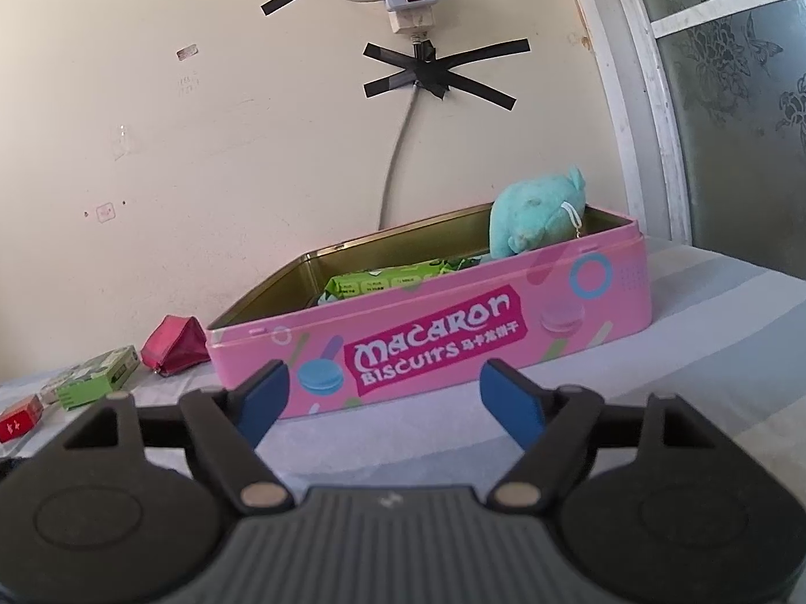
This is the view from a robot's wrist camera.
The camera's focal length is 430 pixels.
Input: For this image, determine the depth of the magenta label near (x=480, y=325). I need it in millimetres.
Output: 251 millimetres
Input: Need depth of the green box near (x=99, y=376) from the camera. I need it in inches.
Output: 15.2 inches
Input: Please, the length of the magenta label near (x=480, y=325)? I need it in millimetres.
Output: 111 millimetres
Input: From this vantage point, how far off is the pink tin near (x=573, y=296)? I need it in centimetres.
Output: 24.5 centimetres
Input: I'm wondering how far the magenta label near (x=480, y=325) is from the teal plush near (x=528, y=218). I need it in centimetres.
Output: 12.7 centimetres
